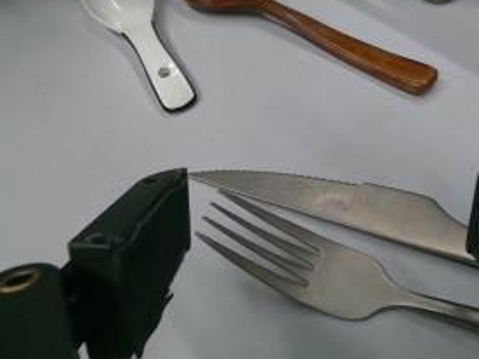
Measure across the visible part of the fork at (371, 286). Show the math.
Real size ≈ 1.9 cm
Opposite edges: (357, 319), (381, 265)
Size in the image = √((381 − 357)² + (319 − 265)²) = 59 px
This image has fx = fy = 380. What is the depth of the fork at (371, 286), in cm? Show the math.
Distance from the camera = focal length × real size ÷ size in the image = 380 × 1.9 ÷ 59 = 12.2 cm
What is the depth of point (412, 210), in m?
0.134
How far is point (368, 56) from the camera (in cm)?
17.8
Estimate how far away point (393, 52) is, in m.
0.186
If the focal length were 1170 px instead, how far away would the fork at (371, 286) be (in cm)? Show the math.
Distance from the camera = focal length × real size ÷ size in the image = 1170 × 1.9 ÷ 59 = 37.7 cm
